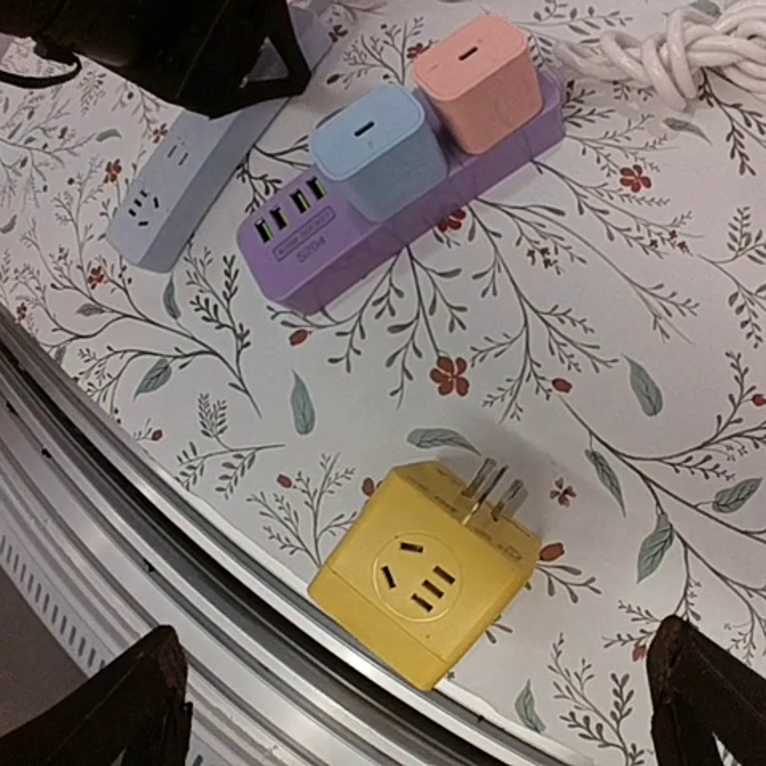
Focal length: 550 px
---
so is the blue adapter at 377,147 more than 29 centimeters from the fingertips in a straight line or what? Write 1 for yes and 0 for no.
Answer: 0
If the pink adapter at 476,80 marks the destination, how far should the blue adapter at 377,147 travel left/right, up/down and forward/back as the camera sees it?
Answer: right by 3.4 centimeters; up by 2.3 centimeters; back by 0.9 centimeters
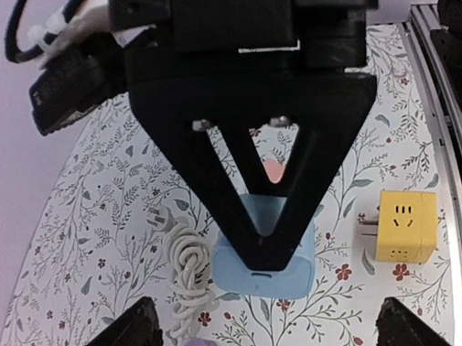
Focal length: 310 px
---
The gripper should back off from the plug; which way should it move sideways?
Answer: left
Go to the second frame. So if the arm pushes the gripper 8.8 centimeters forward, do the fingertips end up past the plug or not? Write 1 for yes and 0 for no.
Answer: 0
